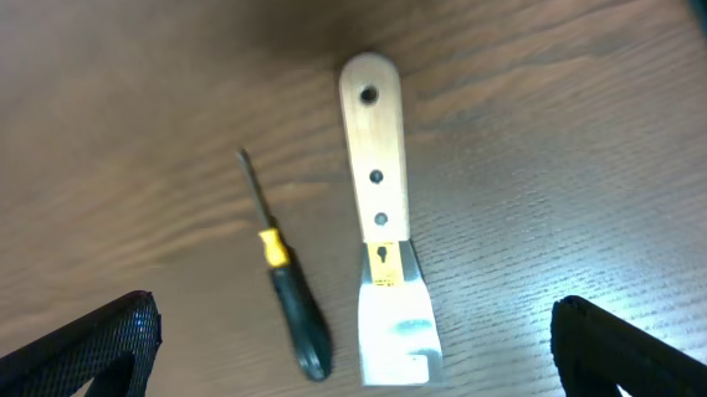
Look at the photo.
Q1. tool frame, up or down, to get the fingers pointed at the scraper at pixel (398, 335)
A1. down

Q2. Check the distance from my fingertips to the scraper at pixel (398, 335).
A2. 6.6 inches

